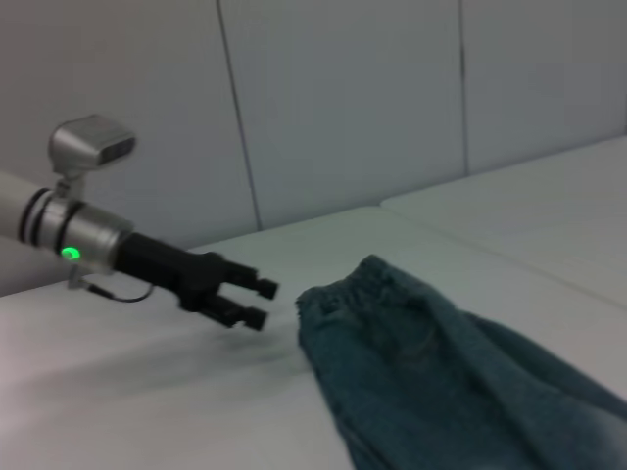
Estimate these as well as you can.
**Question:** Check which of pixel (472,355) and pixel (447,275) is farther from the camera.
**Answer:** Pixel (447,275).

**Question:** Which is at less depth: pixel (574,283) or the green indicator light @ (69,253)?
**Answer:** The green indicator light @ (69,253).

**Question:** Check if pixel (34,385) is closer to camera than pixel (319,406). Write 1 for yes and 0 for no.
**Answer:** 0

